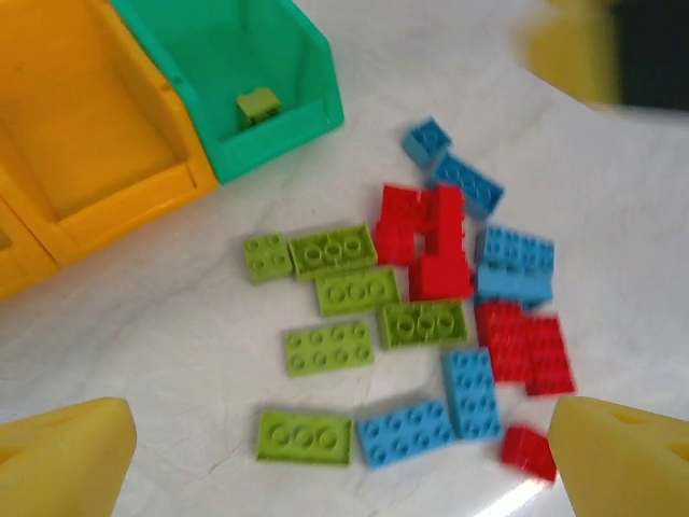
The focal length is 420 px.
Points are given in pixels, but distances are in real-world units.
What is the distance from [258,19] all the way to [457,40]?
0.729ft

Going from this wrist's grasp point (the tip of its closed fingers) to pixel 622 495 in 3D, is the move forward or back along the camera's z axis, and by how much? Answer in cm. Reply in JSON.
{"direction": "back", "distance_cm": 2.2}

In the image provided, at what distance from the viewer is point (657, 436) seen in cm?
7.0

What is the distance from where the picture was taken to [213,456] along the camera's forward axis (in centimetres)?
28.1

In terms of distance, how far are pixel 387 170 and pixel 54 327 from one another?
0.950 feet

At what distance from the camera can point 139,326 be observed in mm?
302

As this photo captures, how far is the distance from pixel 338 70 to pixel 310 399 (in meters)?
0.309

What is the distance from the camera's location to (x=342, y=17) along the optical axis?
0.442m

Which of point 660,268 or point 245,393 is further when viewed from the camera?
point 660,268

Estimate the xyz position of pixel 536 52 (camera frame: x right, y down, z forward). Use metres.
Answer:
(0.070, -0.073, 0.148)

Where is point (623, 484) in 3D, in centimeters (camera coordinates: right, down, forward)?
(4.8, 3.8, 7.0)

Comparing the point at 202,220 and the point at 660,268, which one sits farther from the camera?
the point at 660,268

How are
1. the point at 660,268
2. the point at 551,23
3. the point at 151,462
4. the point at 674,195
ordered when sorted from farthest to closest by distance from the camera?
the point at 674,195 > the point at 660,268 > the point at 151,462 > the point at 551,23

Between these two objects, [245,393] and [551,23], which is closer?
[551,23]

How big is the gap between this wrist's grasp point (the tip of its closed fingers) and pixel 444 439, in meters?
0.227

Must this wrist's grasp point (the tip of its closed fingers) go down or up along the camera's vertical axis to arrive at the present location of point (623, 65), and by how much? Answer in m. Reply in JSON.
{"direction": "up", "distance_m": 0.094}

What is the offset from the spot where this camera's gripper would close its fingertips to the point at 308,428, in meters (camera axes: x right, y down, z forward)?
(-0.021, 0.079, 0.194)

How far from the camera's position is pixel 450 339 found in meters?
0.315

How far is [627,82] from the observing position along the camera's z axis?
0.427ft

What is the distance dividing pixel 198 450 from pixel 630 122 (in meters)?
0.533

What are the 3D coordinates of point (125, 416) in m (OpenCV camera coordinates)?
(-0.046, 0.034, 0.091)

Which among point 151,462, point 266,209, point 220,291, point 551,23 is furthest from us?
point 266,209

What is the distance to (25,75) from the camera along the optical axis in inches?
13.01

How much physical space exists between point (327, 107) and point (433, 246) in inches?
5.59

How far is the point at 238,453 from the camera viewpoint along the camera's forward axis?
284 mm

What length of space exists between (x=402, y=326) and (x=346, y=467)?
107 mm

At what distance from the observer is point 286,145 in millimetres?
337
